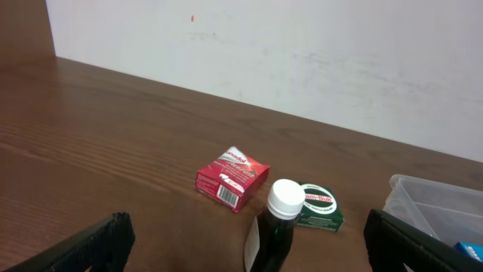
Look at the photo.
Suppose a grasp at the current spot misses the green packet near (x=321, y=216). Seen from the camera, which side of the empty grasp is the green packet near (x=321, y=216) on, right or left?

right

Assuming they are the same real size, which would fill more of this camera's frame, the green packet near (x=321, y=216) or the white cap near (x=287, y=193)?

the white cap

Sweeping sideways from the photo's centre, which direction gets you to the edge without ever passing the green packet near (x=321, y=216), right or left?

left

